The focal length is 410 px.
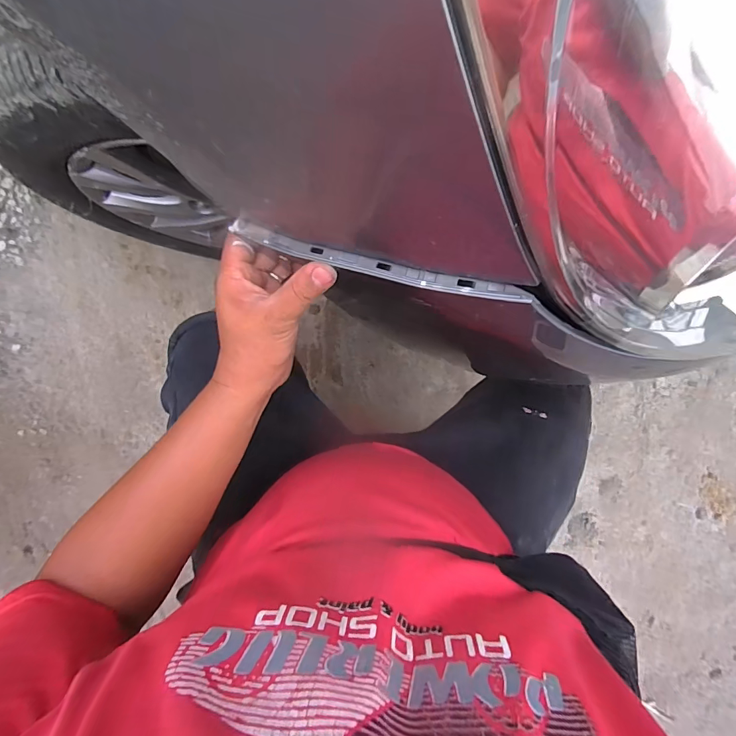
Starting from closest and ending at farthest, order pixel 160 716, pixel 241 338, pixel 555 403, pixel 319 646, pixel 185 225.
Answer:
pixel 160 716 → pixel 319 646 → pixel 241 338 → pixel 555 403 → pixel 185 225

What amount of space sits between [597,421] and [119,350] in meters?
1.09

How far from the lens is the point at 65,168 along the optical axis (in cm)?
50.6

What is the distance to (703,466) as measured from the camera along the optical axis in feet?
3.39

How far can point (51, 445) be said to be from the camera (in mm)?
846

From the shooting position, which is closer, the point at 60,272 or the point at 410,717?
the point at 410,717

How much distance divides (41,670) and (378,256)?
0.33 meters

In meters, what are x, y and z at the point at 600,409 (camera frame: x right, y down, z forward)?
(0.561, 0.100, 1.001)

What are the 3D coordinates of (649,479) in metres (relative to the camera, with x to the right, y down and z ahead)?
(0.695, 0.276, 1.024)

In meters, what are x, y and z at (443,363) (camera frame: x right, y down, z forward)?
(0.174, -0.011, 0.950)

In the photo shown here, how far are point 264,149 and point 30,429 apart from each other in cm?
71.0

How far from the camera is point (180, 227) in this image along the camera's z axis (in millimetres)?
737

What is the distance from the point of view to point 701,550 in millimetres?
1063

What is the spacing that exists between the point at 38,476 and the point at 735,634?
67.30 inches

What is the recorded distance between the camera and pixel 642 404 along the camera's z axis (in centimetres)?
100.4

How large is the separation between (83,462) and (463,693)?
2.990 feet

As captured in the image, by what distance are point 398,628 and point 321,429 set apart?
361 mm

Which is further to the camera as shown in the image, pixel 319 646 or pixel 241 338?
pixel 241 338

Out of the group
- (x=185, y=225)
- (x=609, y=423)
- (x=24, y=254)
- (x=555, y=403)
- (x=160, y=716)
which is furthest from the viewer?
(x=609, y=423)

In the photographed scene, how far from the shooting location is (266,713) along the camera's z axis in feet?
0.64

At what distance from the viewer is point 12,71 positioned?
14.55 inches

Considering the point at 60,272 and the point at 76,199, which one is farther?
the point at 60,272

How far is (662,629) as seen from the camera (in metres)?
1.05
